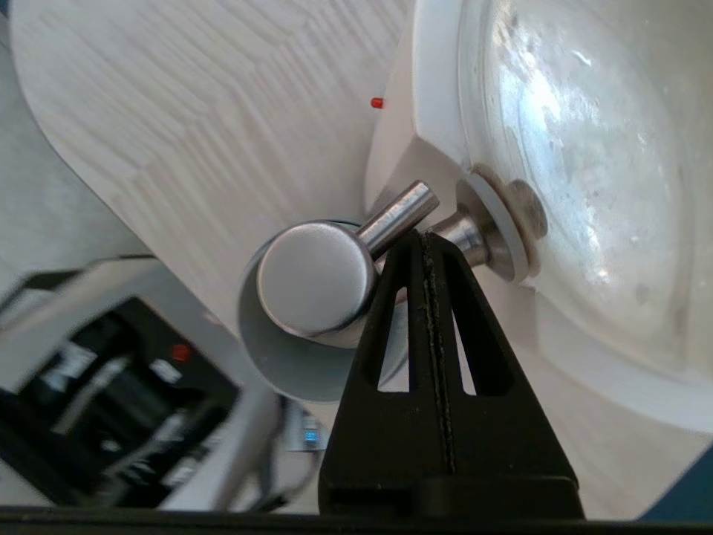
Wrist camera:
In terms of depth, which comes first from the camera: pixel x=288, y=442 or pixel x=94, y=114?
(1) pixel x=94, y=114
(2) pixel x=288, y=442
1
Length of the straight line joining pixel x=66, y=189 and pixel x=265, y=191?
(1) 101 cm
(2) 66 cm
1
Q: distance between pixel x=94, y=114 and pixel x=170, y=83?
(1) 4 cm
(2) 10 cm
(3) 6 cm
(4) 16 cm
3
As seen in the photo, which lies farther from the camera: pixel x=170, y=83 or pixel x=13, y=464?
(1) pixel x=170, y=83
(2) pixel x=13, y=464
2
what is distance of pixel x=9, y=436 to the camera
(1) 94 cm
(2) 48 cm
2
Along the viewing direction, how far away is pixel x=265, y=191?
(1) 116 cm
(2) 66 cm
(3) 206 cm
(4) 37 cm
4
